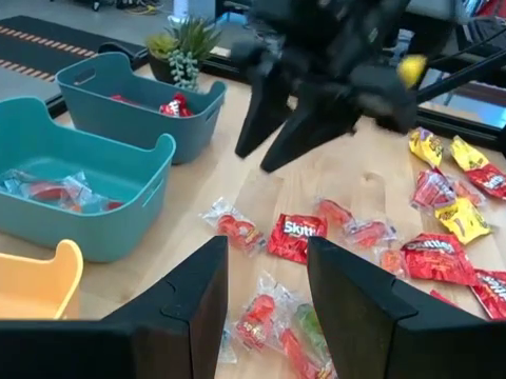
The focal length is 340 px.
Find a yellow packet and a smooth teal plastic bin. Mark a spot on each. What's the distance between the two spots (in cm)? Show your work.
Yellow packet: at (461, 217), depth: about 43.2 cm
Smooth teal plastic bin: at (30, 145), depth: about 39.6 cm
Offset across the image: about 53.4 cm
Depth offset = 43.2 - 39.6 = 3.6 cm
Total distance = sqrt(offset across the image^2 + depth offset^2) = sqrt(53.4^2 + 3.6^2) = 53.5 cm
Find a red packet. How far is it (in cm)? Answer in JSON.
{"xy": [505, 294], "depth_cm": 35.0}
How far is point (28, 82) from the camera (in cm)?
232.8
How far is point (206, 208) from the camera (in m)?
0.40
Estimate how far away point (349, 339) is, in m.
0.08
